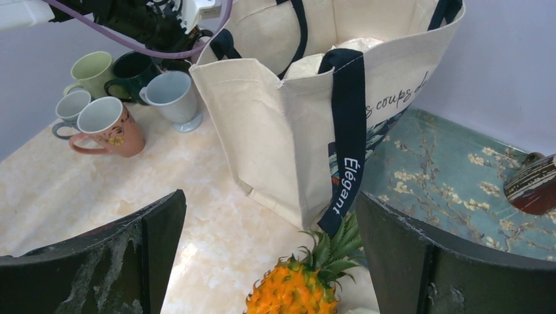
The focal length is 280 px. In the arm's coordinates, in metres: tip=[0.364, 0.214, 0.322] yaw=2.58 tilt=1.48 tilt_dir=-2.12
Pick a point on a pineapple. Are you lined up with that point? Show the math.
Pineapple: pixel (296, 289)
Where the gripper would land if lowered vertically: (292, 281)
Offset right in the picture ~ 0.004 m
Offset up in the picture ~ -0.009 m
Picture right, in the arm's axes = (cos(yaw), sin(yaw)) = (cos(2.58), sin(2.58)) = (-0.846, 0.533)
Picture up, in the arm's axes = (-sin(yaw), cos(yaw)) = (-0.533, -0.846)
Move = offset right * picture right + offset up * picture up = 0.004 * (-0.846, 0.533) + (-0.009) * (-0.533, -0.846) = (0.001, 0.010) m
Target = tip + move = (0.364, 0.214) + (0.001, 0.010) = (0.365, 0.224) m
Distance to move = sqrt(0.001**2 + 0.010**2) = 0.010 m
Lined up (within 0.02 m)? 0.010 < 0.02, so yes
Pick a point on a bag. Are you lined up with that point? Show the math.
Bag: pixel (305, 111)
Where the gripper would land if lowered vertically: (292, 281)
Offset right in the picture ~ 0.025 m
Offset up in the picture ~ 0.141 m
Picture right, in the arm's axes = (cos(yaw), sin(yaw)) = (cos(2.58), sin(2.58)) = (-0.846, 0.533)
Picture up, in the arm's axes = (-sin(yaw), cos(yaw)) = (-0.533, -0.846)
Move = offset right * picture right + offset up * picture up = 0.025 * (-0.846, 0.533) + 0.141 * (-0.533, -0.846) = (-0.096, -0.106) m
Target = tip + move = (0.364, 0.214) + (-0.096, -0.106) = (0.268, 0.108) m
Distance to move = sqrt((-0.096)**2 + (-0.106)**2) = 0.143 m
Lined up (within 0.02 m)? 0.143 >= 0.02, so no
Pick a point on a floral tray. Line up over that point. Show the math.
Floral tray: pixel (438, 168)
Where the gripper would land if lowered vertically: (292, 281)
Offset right in the picture ~ 0.246 m
Offset up in the picture ~ 0.187 m
Picture right, in the arm's axes = (cos(yaw), sin(yaw)) = (cos(2.58), sin(2.58)) = (-0.846, 0.533)
Picture up, in the arm's axes = (-sin(yaw), cos(yaw)) = (-0.533, -0.846)
Move = offset right * picture right + offset up * picture up = 0.246 * (-0.846, 0.533) + 0.187 * (-0.533, -0.846) = (-0.308, -0.027) m
Target = tip + move = (0.364, 0.214) + (-0.308, -0.027) = (0.056, 0.187) m
Distance to move = sqrt((-0.308)**2 + (-0.027)**2) = 0.309 m
Lined up before moving (within 0.02 m)? 0.309 >= 0.02, so no
